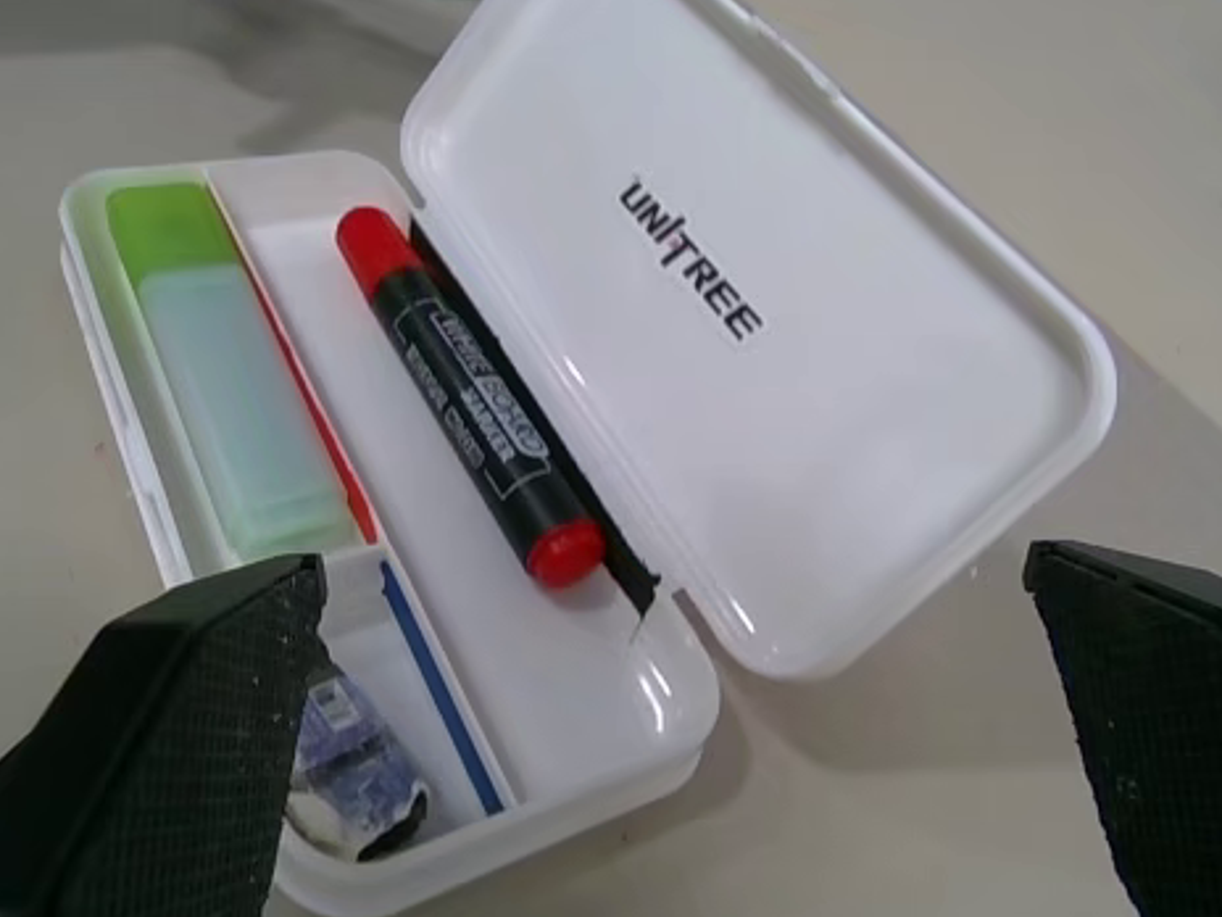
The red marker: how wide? 1.7 cm.
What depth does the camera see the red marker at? 23.8 cm.
